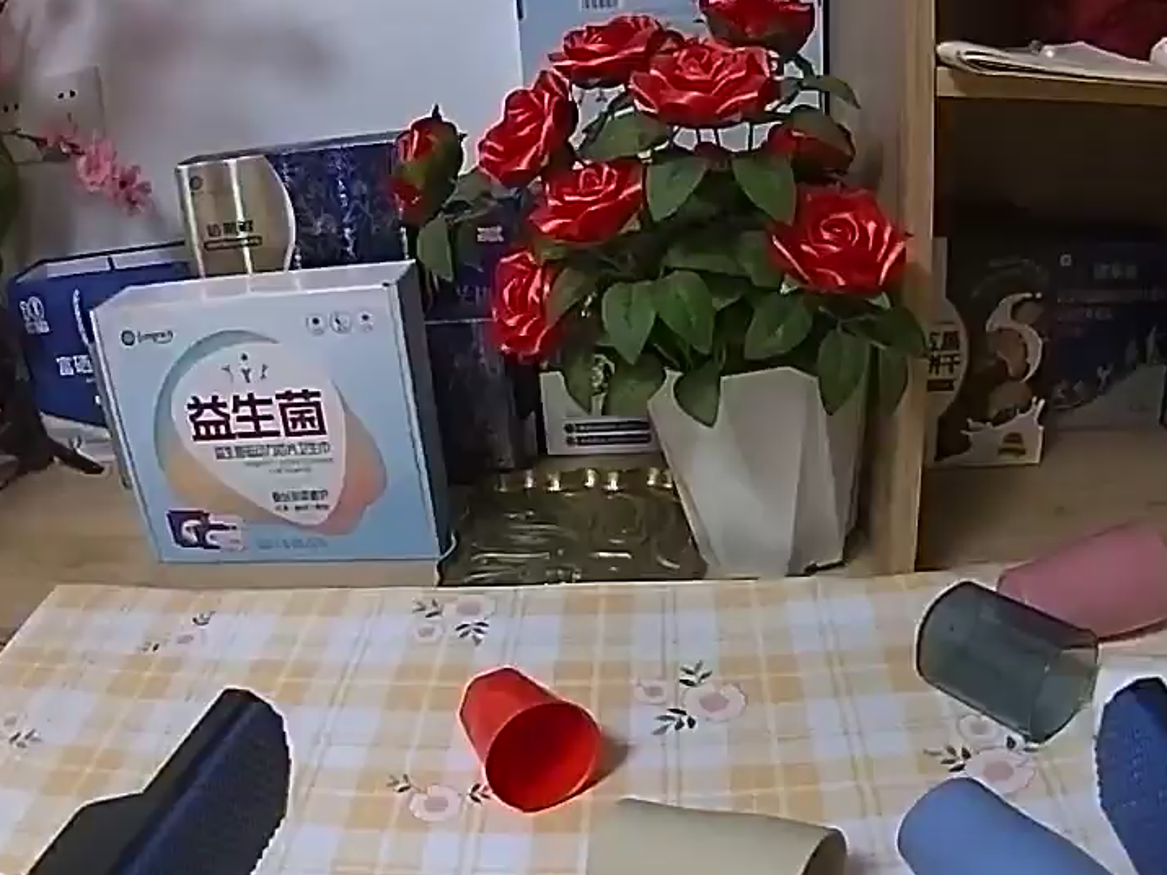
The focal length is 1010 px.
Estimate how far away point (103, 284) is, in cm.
91.7
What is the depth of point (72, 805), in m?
0.482
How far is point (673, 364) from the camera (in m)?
0.642
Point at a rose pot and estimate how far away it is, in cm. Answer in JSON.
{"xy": [752, 447], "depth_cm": 68.7}
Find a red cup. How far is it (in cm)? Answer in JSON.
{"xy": [532, 740], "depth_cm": 52.6}
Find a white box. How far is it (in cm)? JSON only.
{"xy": [279, 422], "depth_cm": 75.6}
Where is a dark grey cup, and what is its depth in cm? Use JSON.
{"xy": [1004, 662], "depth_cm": 53.9}
